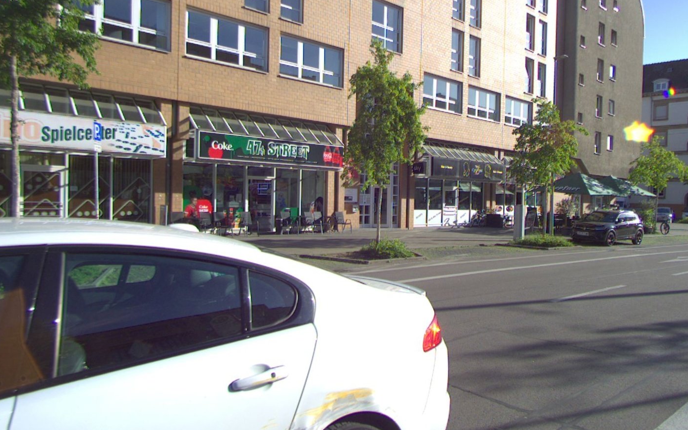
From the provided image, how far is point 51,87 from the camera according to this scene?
15.6 m

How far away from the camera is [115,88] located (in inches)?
614

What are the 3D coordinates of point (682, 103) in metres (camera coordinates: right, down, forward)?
(41.24, -13.08, 59.20)

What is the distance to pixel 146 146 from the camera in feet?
51.9

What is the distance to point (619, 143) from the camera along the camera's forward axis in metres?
39.7

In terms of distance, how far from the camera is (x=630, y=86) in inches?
1606

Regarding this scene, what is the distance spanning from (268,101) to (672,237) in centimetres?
2278

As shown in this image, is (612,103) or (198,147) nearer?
(198,147)

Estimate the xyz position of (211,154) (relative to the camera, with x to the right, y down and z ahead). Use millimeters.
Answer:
(-4701, -2068, 17228)

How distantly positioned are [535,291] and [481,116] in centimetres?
2097

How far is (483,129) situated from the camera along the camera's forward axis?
2860cm

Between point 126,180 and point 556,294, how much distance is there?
53.8 ft

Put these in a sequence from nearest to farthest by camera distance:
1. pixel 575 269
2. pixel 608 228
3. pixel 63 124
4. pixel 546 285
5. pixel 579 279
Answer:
pixel 546 285 < pixel 579 279 < pixel 575 269 < pixel 63 124 < pixel 608 228

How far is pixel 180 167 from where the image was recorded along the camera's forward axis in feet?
65.5

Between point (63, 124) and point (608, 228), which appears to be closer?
point (63, 124)

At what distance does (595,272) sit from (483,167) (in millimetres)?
16572

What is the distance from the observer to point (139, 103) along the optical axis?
59.4ft

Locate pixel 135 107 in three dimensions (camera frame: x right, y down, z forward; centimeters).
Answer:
(-696, -347, 1624)

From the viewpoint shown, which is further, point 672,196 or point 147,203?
point 672,196

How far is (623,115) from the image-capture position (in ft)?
131

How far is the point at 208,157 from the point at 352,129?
5402 millimetres

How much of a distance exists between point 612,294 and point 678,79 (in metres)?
65.9

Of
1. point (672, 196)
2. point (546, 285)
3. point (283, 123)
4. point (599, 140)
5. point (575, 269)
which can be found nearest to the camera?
point (546, 285)
